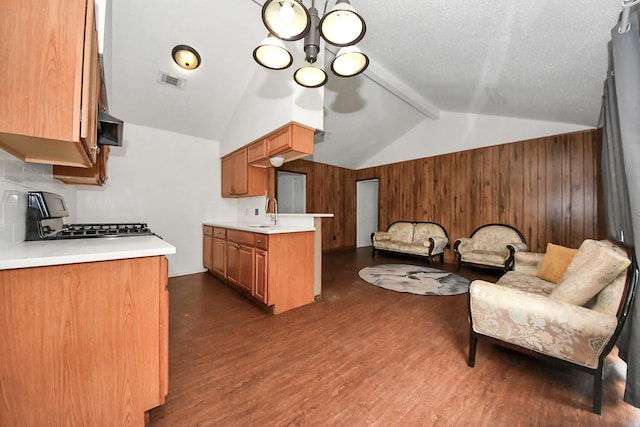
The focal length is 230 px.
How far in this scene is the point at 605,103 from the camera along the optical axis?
7.13 feet

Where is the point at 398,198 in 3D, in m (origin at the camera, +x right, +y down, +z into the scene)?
(1.98, -0.38, 5.88)

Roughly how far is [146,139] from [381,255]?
16.9 ft

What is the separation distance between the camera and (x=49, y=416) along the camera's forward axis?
0.93 meters

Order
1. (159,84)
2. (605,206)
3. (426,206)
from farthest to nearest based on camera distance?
(426,206) → (159,84) → (605,206)

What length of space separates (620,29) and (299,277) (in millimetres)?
2993

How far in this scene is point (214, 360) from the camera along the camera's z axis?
167 cm

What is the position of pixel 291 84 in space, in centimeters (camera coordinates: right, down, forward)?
(-31, -141, 254)

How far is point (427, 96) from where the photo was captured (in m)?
4.18

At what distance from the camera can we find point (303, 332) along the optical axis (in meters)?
2.07

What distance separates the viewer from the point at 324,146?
5.38 m

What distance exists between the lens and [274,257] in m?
2.43

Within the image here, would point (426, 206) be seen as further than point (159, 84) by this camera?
Yes

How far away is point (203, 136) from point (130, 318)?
11.7 feet

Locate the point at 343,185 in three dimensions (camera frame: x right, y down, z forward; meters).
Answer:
(0.67, -0.79, 6.61)

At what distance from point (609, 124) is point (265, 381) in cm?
342

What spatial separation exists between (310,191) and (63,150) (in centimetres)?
482

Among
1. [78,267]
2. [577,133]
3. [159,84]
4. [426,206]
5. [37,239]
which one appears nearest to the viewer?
[78,267]

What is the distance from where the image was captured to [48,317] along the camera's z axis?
0.92 meters

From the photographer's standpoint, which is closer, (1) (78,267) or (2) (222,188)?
(1) (78,267)

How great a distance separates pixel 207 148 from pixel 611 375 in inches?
201

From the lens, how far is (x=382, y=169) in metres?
6.18

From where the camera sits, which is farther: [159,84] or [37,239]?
[159,84]
